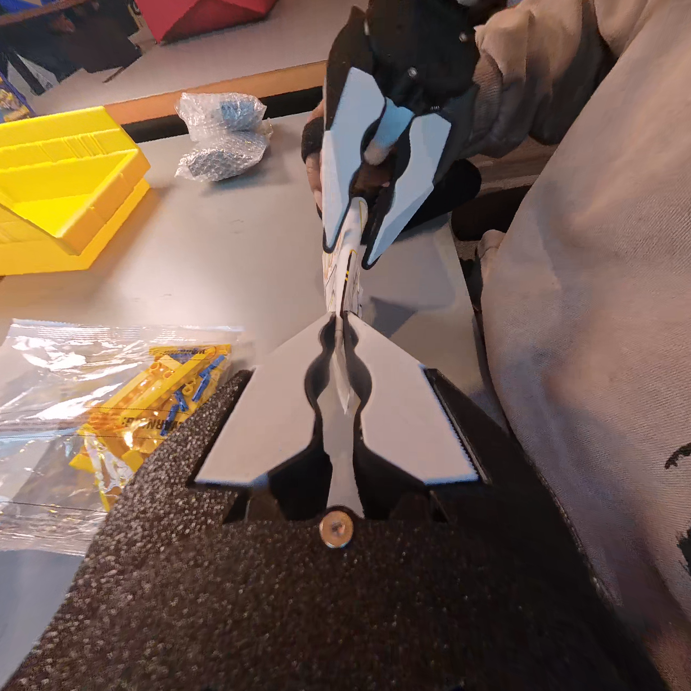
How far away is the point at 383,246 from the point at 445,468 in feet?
0.47

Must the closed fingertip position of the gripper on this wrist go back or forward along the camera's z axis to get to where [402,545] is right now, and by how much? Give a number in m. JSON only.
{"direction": "back", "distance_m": 0.103}

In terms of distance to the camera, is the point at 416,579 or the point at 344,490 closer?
the point at 416,579

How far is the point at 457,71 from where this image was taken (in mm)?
175

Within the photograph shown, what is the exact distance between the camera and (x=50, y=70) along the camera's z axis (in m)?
2.10

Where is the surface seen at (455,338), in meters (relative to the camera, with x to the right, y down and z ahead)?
(0.090, -0.005, 0.238)

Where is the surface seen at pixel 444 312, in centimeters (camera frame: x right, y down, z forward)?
(8.6, -2.9, 25.3)

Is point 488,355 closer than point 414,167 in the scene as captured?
No

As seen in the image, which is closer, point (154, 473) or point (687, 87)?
point (154, 473)

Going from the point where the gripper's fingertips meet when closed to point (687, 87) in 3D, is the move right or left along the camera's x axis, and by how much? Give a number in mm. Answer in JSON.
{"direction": "right", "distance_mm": 139}

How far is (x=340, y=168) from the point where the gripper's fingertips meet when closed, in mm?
86

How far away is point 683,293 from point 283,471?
6.52 inches

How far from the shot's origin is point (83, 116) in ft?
1.30

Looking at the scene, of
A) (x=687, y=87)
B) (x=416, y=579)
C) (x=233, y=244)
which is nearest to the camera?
(x=416, y=579)

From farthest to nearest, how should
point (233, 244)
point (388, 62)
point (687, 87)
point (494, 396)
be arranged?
point (233, 244) → point (494, 396) → point (388, 62) → point (687, 87)

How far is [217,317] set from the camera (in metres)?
0.29

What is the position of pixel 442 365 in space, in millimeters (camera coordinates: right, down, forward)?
(76, 16, 227)

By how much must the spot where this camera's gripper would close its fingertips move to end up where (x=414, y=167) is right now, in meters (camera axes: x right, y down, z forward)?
(0.041, -0.092, 0.021)

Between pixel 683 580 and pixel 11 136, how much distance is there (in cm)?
81.3

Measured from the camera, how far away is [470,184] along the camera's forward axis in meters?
0.32

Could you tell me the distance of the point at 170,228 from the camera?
1.294ft

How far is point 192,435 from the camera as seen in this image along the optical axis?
0.243 feet

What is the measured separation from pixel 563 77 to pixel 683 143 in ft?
0.70

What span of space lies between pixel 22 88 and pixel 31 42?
0.34 metres

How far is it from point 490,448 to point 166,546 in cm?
7.2

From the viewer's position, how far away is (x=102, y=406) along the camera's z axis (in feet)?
0.67

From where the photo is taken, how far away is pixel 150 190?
0.46 meters
